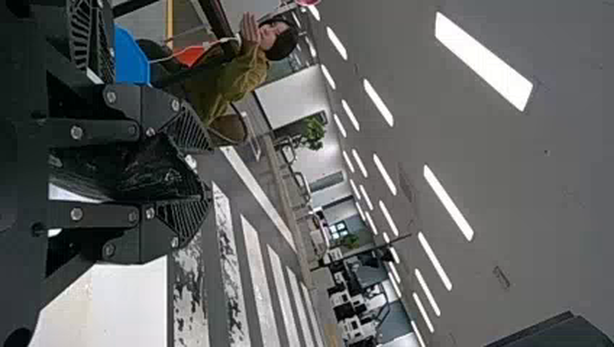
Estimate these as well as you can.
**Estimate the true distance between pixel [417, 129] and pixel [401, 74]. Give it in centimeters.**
approximately 84.8 centimeters

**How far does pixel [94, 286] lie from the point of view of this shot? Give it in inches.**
approximately 15.7 inches

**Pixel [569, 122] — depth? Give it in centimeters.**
approximately 210.0 centimeters

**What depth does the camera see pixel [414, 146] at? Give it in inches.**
approximately 200.5 inches

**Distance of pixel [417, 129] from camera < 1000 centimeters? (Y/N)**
Y

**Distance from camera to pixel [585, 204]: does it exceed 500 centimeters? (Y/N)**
N

